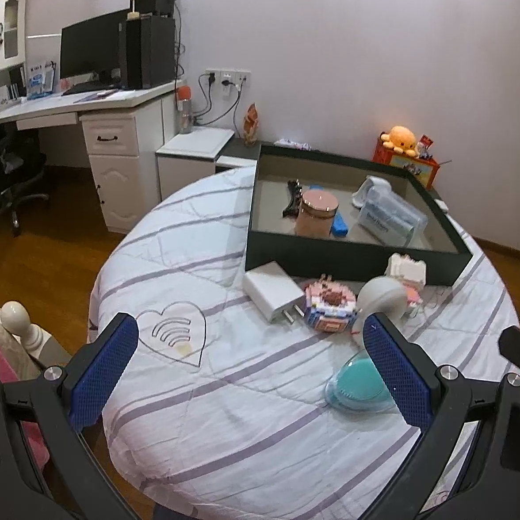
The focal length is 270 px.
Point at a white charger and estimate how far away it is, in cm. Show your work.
Pixel: (270, 288)
Edge pixels: (255, 268), (289, 311)
Apparent size = √((289 − 255)² + (311 − 268)²) = 55 px
Physical size ≈ 5.3 cm
Distance from the camera = focal length × physical size ÷ apparent size = 270 × 5.3 ÷ 55 = 26.0 cm
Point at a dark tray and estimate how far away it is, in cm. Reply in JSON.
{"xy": [343, 255], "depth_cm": 26.1}
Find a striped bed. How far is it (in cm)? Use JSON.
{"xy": [237, 388], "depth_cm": 18.7}
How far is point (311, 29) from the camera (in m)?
1.037
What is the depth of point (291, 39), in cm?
109.1
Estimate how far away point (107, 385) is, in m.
0.075
